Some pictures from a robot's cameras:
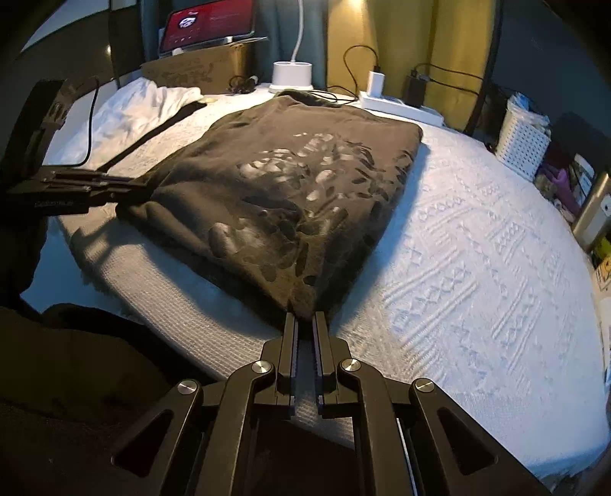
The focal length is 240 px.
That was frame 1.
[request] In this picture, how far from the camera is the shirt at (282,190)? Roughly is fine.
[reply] 7 inches
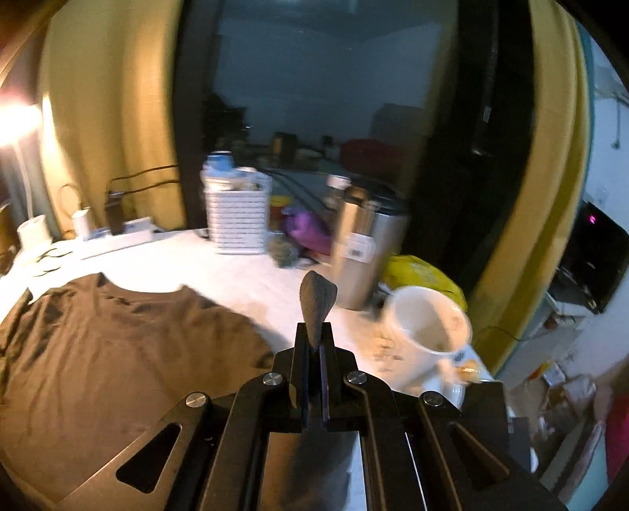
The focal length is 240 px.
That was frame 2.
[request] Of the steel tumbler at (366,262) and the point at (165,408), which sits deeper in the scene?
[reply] The steel tumbler at (366,262)
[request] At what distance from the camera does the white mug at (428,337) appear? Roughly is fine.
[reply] 11 inches
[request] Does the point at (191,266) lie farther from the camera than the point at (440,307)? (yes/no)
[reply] Yes
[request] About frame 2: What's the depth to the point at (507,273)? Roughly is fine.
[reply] 21 inches
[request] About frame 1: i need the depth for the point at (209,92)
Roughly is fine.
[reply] 17 inches
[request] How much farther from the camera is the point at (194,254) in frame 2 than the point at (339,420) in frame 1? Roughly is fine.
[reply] 11 inches
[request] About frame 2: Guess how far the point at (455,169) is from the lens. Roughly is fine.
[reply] 27 inches
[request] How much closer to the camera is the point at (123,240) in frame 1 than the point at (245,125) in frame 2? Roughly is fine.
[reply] 11 inches
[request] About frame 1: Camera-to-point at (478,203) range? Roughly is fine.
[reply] 8 inches
